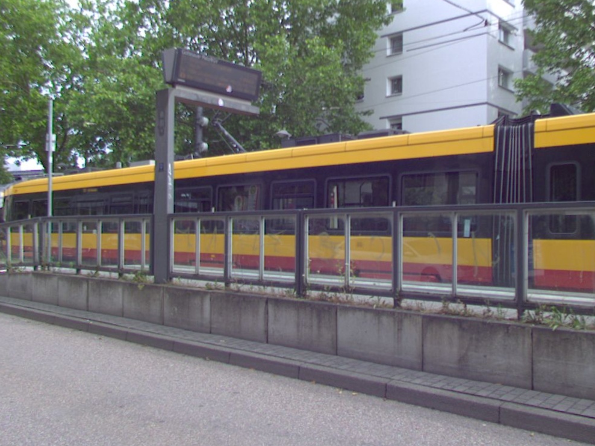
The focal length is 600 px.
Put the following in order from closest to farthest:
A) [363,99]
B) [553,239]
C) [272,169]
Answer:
1. [553,239]
2. [272,169]
3. [363,99]

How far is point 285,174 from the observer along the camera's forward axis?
48.1ft

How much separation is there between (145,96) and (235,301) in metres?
26.9

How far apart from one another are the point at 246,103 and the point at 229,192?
10.1 meters

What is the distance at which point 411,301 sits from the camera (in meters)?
5.65

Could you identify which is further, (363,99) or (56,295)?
(363,99)

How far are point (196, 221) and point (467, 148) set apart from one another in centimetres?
603

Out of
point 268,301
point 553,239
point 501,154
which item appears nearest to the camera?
point 268,301

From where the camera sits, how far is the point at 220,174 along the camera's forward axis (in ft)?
53.9

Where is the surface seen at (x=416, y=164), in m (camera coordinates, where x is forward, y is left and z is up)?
(12.36, -2.47, 1.19)

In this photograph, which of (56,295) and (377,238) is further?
(377,238)

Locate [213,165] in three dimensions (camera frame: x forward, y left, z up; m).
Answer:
(16.70, 2.31, 1.56)

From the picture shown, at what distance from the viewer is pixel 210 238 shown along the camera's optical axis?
16589mm

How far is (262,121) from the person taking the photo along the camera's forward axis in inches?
1353

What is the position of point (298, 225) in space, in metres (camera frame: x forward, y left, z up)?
(6.51, -0.01, -0.03)

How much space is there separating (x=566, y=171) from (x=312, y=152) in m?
5.58

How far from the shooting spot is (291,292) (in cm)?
659

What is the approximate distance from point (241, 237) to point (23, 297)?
6002mm

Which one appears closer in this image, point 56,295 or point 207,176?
point 56,295

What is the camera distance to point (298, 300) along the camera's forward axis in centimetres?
626

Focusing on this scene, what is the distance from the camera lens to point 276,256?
14920 millimetres

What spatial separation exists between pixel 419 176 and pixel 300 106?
64.1ft

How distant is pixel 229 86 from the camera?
9.04m
